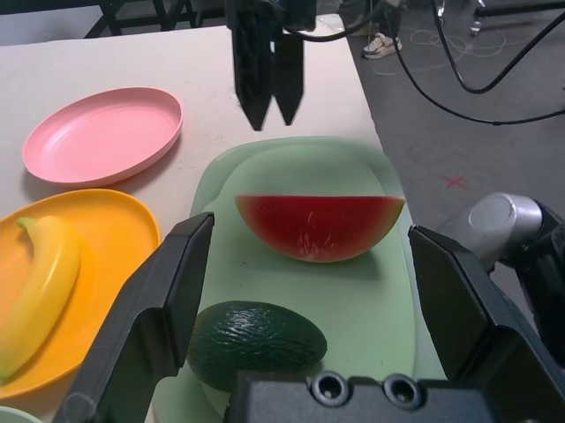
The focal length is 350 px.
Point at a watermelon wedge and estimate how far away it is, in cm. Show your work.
Location: (320, 229)
Edges: (249, 228), (389, 230)
Apparent span = sqrt((389 - 249)^2 + (230 - 228)^2) = 140 px
Real span: about 11.3 cm
Distance = focal length * real span / apparent span = 350 * 11.3 / 140 = 28.3 cm
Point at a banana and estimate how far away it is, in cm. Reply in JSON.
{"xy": [36, 310], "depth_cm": 28.1}
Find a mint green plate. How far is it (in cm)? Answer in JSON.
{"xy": [362, 301], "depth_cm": 28.1}
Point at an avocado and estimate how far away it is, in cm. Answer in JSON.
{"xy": [238, 335], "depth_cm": 21.3}
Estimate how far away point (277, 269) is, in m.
0.311
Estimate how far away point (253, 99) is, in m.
0.252
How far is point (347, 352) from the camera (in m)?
0.255
